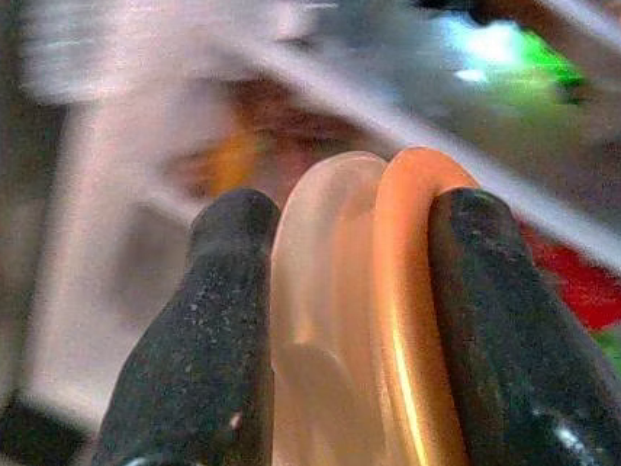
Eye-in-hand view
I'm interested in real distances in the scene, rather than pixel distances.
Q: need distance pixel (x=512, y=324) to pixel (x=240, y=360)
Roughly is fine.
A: ~3 cm
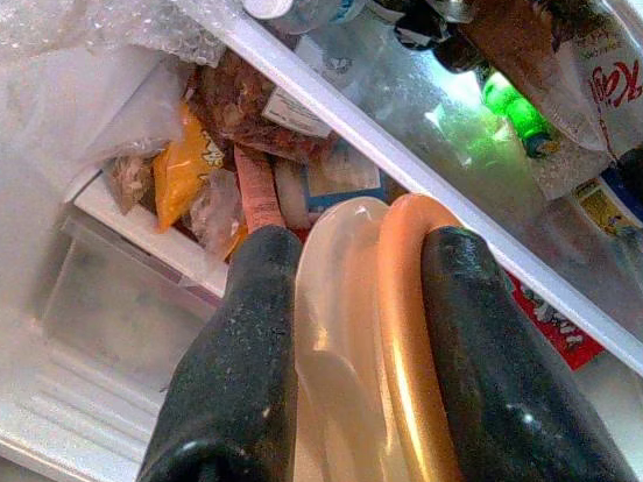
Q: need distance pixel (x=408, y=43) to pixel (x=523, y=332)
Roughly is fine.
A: ~49 cm
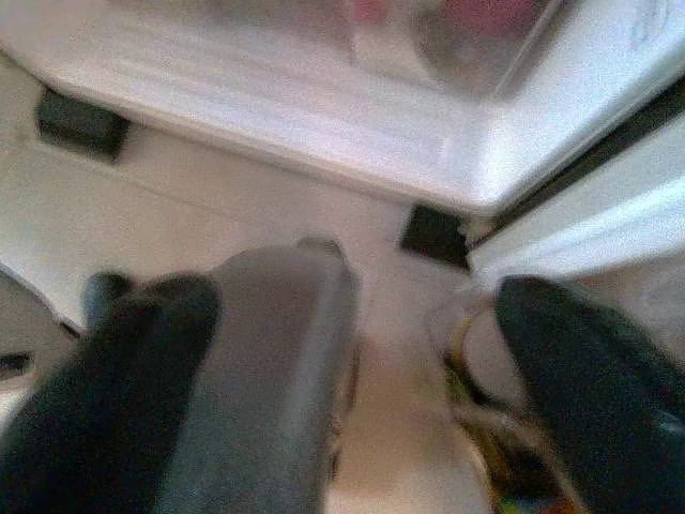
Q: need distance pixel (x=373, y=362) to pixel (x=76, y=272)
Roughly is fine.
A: ~43 cm
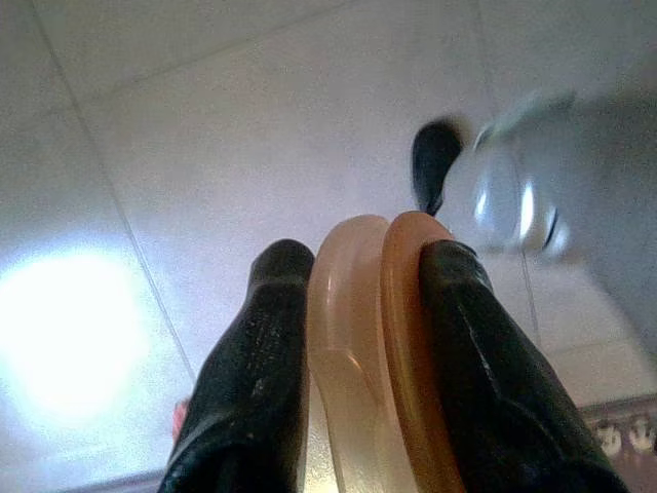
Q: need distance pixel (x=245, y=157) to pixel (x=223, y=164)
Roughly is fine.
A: ~4 cm
